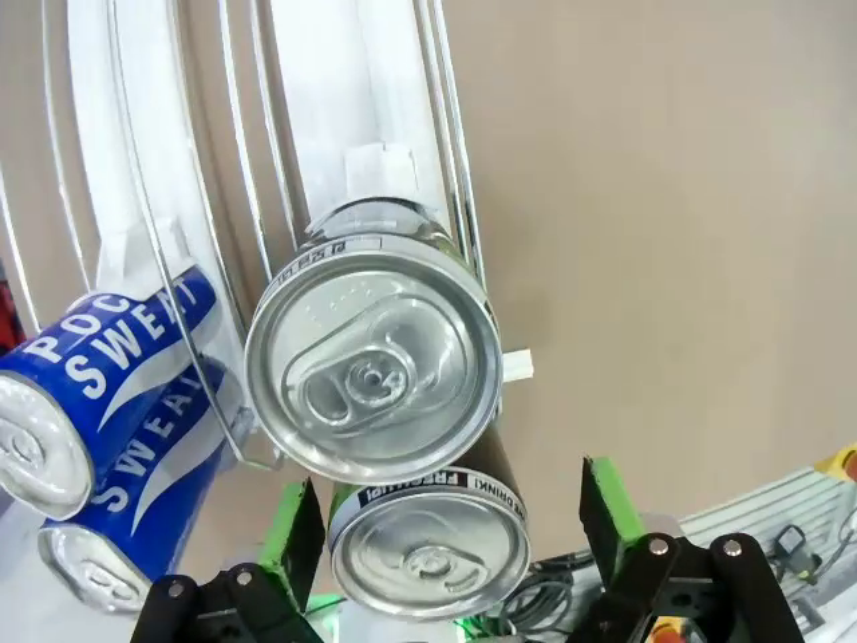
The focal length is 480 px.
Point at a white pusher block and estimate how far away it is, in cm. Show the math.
Location: (382, 173)
Endpoints: (345, 173), (415, 172)
Span in the image = √((415 − 345)² + (173 − 172)²) = 70 px
Actual span ≈ 3.3 cm
Depth = focal length × actual span ÷ span in the image = 480 × 3.3 ÷ 70 = 22.6 cm
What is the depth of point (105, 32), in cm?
16.7
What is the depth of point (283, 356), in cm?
10.5
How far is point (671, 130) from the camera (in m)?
0.222
